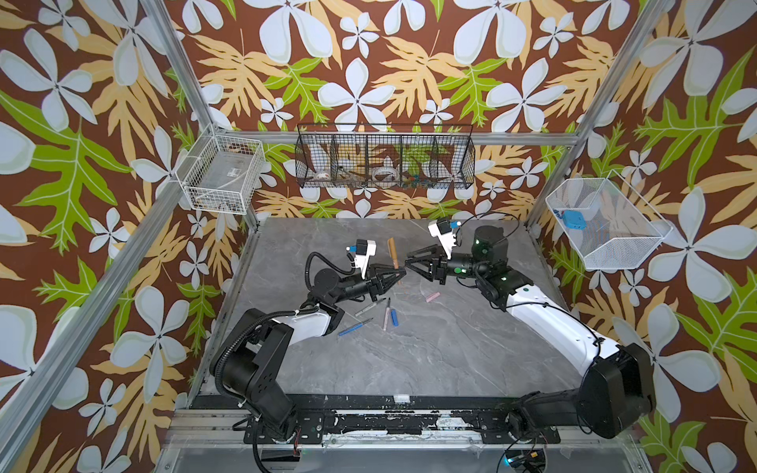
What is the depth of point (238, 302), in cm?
100.1
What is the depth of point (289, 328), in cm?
49.7
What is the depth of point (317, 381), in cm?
83.5
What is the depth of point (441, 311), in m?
0.976
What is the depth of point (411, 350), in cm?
88.9
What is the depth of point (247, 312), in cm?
50.8
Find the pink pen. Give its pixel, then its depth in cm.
(386, 323), 94.0 cm
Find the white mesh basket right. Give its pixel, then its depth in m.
(610, 239), 0.675 m
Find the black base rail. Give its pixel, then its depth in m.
(363, 419), 0.773 m
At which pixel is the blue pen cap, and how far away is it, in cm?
(394, 313), 96.3 cm
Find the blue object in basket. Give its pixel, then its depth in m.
(574, 220), 0.871 m
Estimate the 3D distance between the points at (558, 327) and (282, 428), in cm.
60.7
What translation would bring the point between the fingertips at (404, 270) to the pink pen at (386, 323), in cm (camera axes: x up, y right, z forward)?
-18.4, -3.9, 20.2
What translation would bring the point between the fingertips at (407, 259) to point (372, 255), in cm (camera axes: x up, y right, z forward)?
0.9, -8.5, -2.5
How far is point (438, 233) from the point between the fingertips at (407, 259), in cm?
11.0
